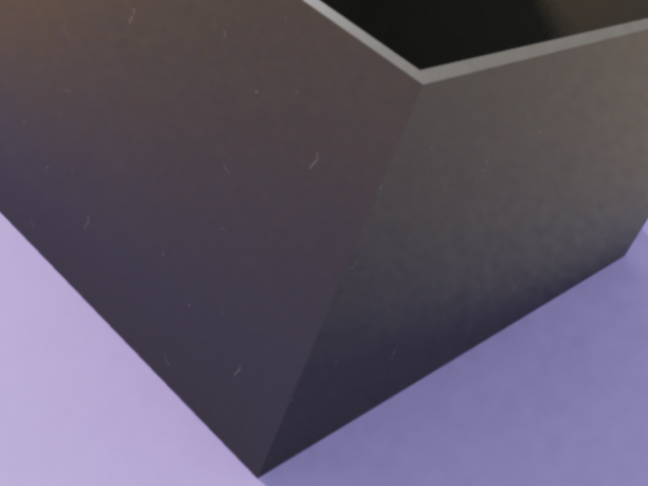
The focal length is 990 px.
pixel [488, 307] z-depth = 0.579 meters
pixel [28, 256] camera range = 0.548 meters
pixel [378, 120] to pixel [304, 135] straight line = 0.039 meters
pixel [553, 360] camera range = 0.625 meters
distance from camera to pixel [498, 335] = 0.627 meters
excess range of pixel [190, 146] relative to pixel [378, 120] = 0.075 meters
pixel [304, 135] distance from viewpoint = 0.396 meters
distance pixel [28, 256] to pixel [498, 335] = 0.290 meters
